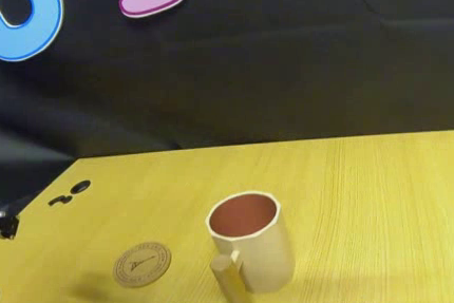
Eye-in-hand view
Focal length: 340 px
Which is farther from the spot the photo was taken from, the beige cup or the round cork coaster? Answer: The round cork coaster
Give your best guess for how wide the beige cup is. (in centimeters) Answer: 6.8 centimeters
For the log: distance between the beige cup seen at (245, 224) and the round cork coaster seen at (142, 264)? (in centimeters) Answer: 18.0 centimeters
